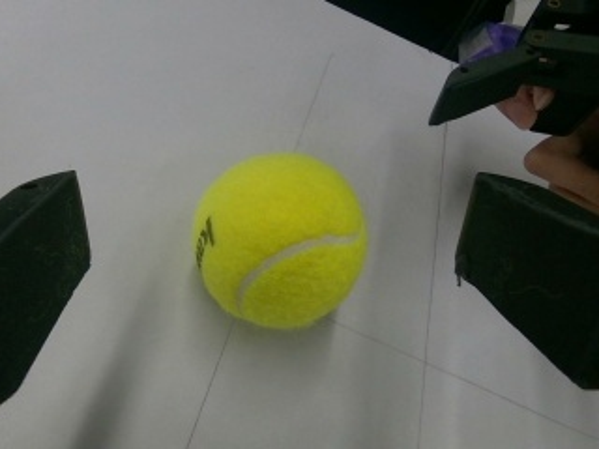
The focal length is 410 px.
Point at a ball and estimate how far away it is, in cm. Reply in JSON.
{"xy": [281, 242], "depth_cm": 12.9}
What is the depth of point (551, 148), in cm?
19.7
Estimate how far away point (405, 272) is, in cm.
21.4
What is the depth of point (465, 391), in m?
0.19
